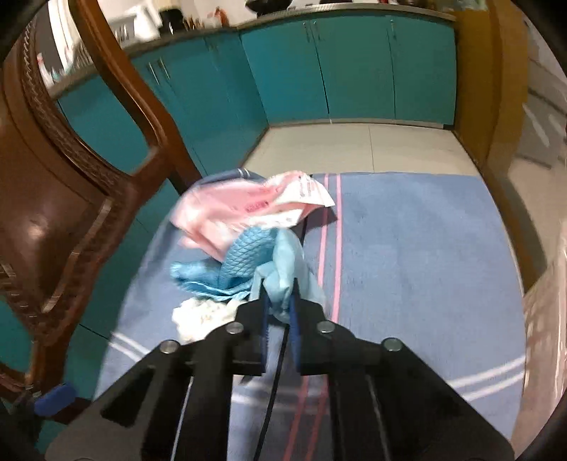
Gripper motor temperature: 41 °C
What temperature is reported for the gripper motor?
The gripper motor is reported at 41 °C.
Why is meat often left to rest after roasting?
Resting helps the meat hold on to its juices when it is carved.
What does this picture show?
A dark gripper reaches toward crumpled pink, blue and cream items on a blue-grey striped surface, with a carved wooden chair on the left and teal cabinets behind.
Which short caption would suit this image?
Gripper over crumpled items in a kitchen
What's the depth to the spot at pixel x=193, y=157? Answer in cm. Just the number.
78.4
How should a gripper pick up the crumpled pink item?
Pinch a raised fold gently and lift it straight up, since it looks soft and light.
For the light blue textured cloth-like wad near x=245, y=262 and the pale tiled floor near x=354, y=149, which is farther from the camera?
pale tiled floor
